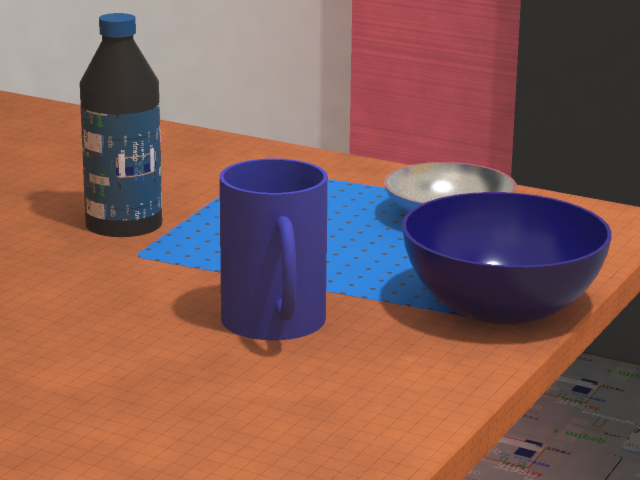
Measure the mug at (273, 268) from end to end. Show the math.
Real size ≈ 13.8 cm
Opposite edges: (273, 158), (273, 339)
Apparent size = 339 − 158 = 181 px
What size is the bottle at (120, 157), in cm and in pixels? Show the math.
Real size ≈ 18.7 cm
Opposite edges: (117, 13), (123, 236)
Apparent size = √((123 − 117)² + (236 − 13)²) = 223 px
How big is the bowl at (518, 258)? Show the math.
Real size ≈ 14.4 cm
Opposite edges: (407, 251), (602, 264)
Apparent size = √((602 − 407)² + (264 − 251)²) = 195 px
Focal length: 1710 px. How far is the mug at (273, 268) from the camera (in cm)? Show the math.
Distance = focal length × real size / apparent size = 1710 × 13.8 / 181 = 130.4 cm
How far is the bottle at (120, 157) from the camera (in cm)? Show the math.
Distance = focal length × real size / apparent size = 1710 × 18.7 / 223 = 143.4 cm
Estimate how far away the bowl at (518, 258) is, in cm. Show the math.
Distance = focal length × real size / apparent size = 1710 × 14.4 / 195 = 126.3 cm
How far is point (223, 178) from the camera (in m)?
1.247
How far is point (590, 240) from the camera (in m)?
1.325
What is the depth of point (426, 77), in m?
3.317
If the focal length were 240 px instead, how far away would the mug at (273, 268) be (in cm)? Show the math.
Distance = focal length × real size / apparent size = 240 × 13.8 / 181 = 18.3 cm
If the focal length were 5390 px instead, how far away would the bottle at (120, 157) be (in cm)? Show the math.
Distance = focal length × real size / apparent size = 5390 × 18.7 / 223 = 452.0 cm
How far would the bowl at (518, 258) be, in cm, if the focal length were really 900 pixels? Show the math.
Distance = focal length × real size / apparent size = 900 × 14.4 / 195 = 66.5 cm
